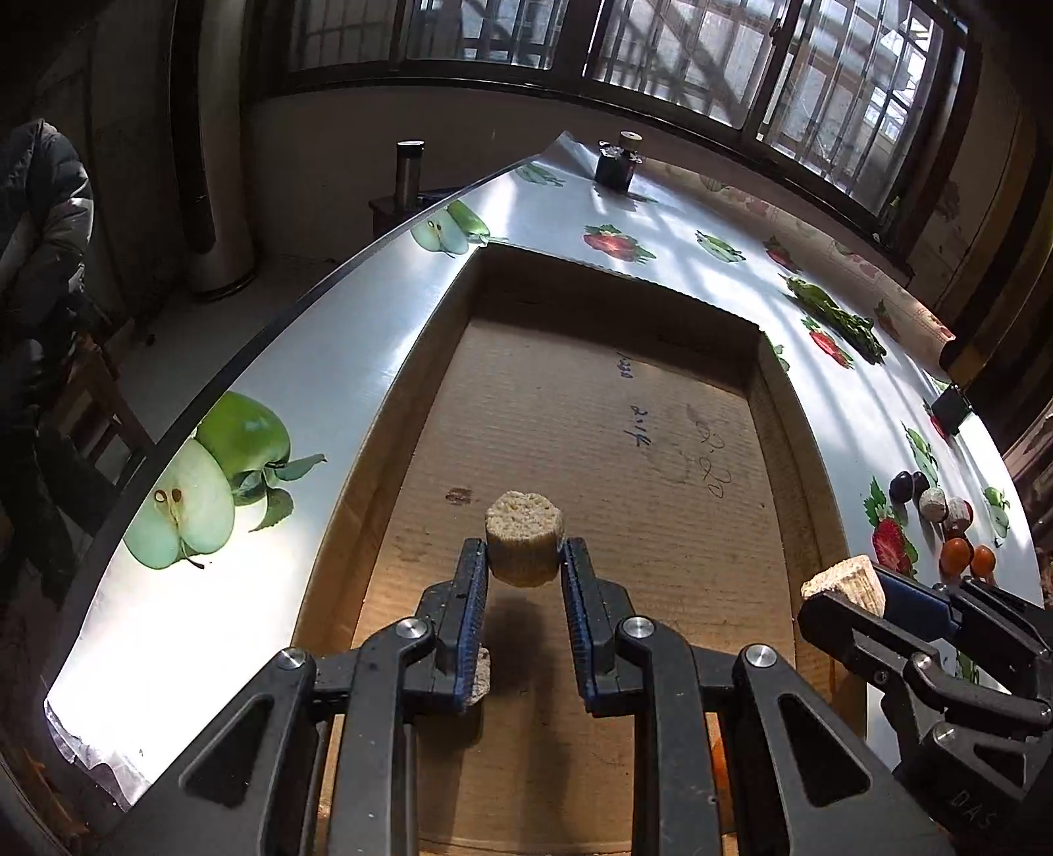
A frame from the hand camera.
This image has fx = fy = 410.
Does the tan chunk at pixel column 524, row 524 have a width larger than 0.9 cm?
Yes.
